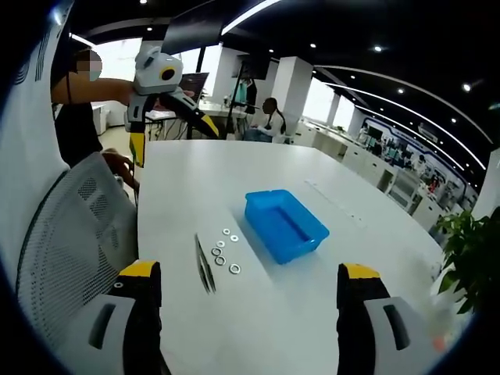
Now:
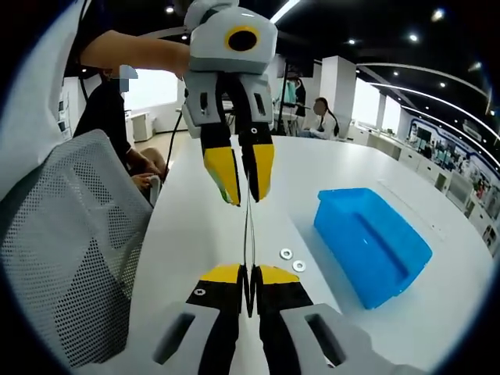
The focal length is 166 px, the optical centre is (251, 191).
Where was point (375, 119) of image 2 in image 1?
[326, 117]
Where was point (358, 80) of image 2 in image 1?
[313, 80]
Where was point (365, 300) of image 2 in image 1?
[277, 259]
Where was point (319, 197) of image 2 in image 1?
[246, 197]
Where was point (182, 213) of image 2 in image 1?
[159, 210]
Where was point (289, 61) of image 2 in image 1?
[245, 62]
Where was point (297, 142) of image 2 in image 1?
[236, 146]
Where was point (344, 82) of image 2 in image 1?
[298, 83]
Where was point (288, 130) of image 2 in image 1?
[237, 127]
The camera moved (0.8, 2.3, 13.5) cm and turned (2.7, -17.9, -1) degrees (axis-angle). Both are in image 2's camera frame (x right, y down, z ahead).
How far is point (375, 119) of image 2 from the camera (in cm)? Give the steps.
In image 1: (326, 117)
Lens distortion: too large to triangulate
Depth by eye ~ 396.0 cm
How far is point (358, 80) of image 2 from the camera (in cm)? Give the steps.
In image 1: (313, 80)
Lens distortion: too large to triangulate
Depth by eye ~ 332.9 cm
